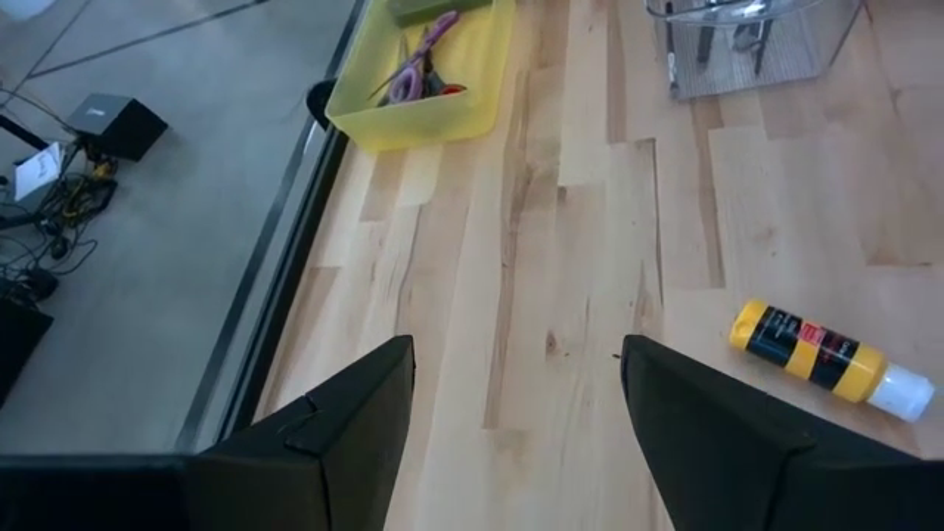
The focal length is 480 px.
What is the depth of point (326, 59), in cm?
256.4
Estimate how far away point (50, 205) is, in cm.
269.3
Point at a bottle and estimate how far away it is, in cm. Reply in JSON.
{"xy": [820, 356], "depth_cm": 27.8}
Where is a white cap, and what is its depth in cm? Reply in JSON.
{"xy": [903, 393], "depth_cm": 25.9}
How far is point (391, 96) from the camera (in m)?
0.595
